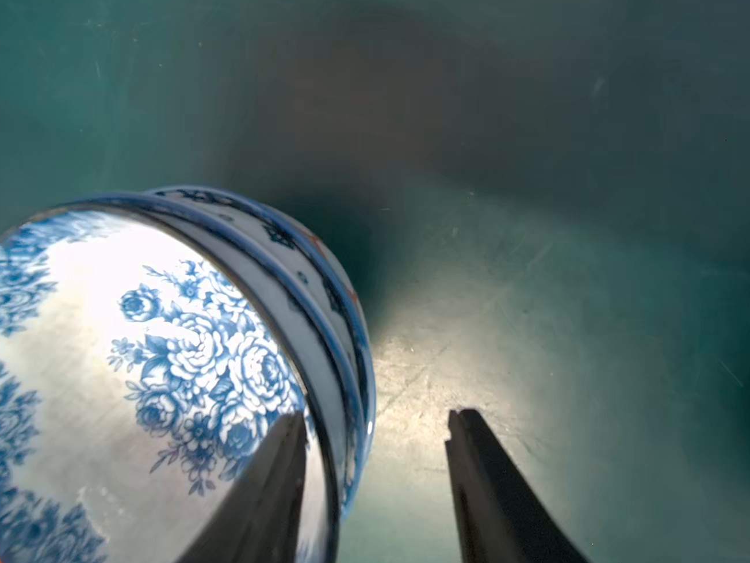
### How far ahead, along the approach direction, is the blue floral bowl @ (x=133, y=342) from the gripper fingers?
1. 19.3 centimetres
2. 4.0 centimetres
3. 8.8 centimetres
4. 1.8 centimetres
2

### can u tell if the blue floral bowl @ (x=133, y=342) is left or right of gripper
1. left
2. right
1

